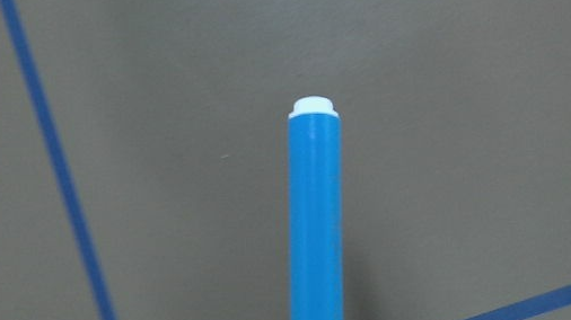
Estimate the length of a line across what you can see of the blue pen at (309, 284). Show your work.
True size ≈ 1.4 cm
Edges: (291, 285), (341, 284)
Size in pixels = √((341 − 291)² + (285 − 284)²) = 50 px
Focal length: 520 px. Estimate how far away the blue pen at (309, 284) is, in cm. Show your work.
Depth = focal length × true size ÷ size in pixels = 520 × 1.4 ÷ 50 = 14.6 cm
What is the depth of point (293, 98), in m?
0.298
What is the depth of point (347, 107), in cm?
29.4
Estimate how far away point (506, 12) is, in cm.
28.2
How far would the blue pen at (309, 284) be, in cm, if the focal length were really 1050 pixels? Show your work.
Depth = focal length × true size ÷ size in pixels = 1050 × 1.4 ÷ 50 = 29.4 cm
